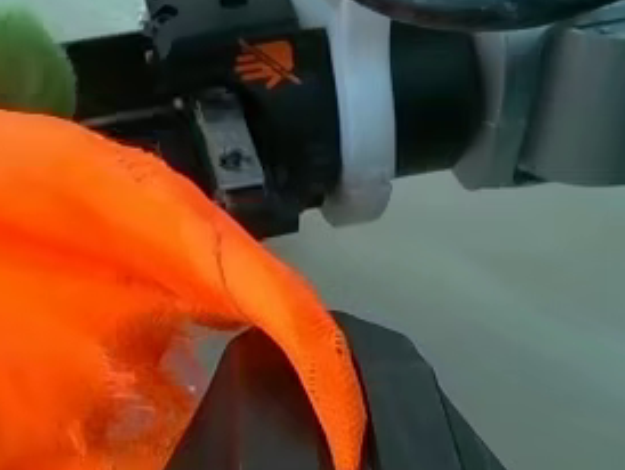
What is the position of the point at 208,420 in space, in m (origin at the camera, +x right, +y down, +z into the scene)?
(-0.009, 0.015, 0.073)

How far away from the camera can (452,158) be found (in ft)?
0.705

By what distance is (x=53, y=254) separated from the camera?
108 mm

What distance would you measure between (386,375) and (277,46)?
129 millimetres

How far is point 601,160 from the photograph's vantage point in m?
0.210

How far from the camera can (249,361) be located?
0.078 m

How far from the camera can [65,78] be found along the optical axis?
0.178 meters

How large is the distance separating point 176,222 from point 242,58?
0.105 m

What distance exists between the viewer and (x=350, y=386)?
7.4 cm

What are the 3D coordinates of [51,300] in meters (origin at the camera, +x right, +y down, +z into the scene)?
(-0.032, 0.008, 0.108)

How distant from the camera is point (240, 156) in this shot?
18.7 centimetres

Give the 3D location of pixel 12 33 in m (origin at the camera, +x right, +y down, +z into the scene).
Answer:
(-0.057, -0.038, 0.166)

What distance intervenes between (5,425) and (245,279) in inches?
1.60

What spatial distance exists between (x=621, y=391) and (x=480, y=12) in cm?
15.2

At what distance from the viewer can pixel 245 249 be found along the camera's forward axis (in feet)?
0.285

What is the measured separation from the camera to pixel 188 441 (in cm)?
7.1
